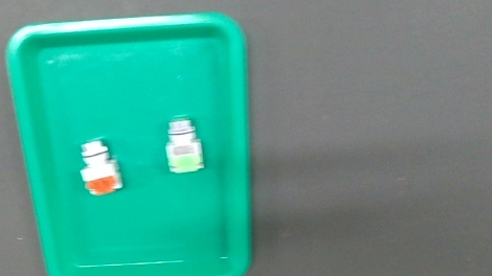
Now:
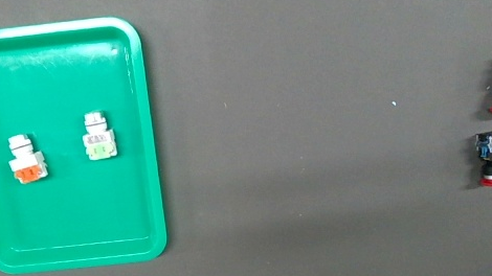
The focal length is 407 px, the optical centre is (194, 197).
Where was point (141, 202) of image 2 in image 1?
[222, 219]
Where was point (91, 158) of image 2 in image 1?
[174, 170]
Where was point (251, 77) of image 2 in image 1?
[358, 88]
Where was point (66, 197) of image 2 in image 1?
[138, 210]
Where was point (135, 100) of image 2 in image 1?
[228, 108]
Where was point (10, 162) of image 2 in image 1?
[82, 171]
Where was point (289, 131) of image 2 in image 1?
[393, 149]
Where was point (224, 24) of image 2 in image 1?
[335, 26]
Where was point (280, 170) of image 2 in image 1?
[377, 192]
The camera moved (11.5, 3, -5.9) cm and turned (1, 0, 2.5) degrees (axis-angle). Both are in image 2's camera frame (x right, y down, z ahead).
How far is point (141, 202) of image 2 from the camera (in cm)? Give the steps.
Same point in image 1: (222, 219)
Lens distortion: small
Corrected for the turn = (222, 219) rotated by (-1, 0, -2.5) degrees = (223, 225)
Shift in x = 223 − 141 = 82 px
Pixels from centre = 223 − 194 = 29 px
Depth = (focal length × move right − pixels from centre × move ahead) / shift = (407 × 11.5 − 29 × (-5.9)) / 82 = (4680.5 − (-171.1)) / 82 = 4851.6 / 82 = 59.2 cm
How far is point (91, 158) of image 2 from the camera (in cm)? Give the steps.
Same point in image 1: (174, 170)
Lens distortion: small
Corrected for the turn = (174, 170) rotated by (-1, 0, -2.5) degrees = (173, 178)
Shift in x = 173 − 91 = 82 px
Pixels from centre = 173 − 194 = -21 px
Depth = (focal length × move right − pixels from centre × move ahead) / shift = (407 × 11.5 − (-21) × (-5.9)) / 82 = (4680.5 − 123.9) / 82 = 4556.6 / 82 = 55.6 cm
